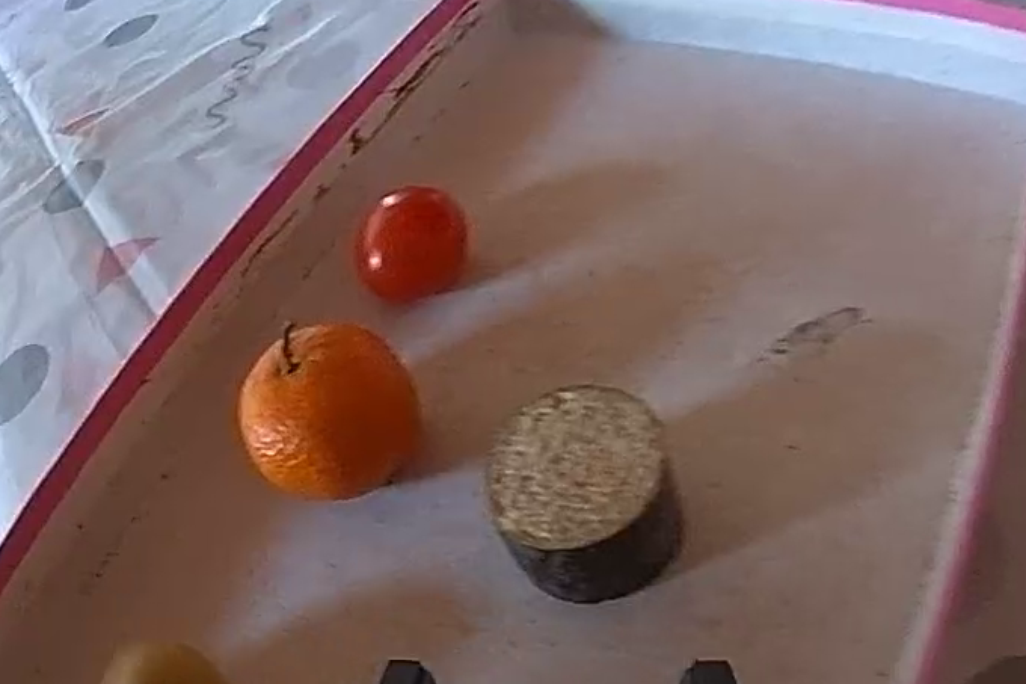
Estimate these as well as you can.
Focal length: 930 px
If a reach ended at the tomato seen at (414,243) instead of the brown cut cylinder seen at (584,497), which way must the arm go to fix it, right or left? Right.
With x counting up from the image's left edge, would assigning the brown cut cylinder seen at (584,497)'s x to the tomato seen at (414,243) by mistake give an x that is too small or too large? Too large.
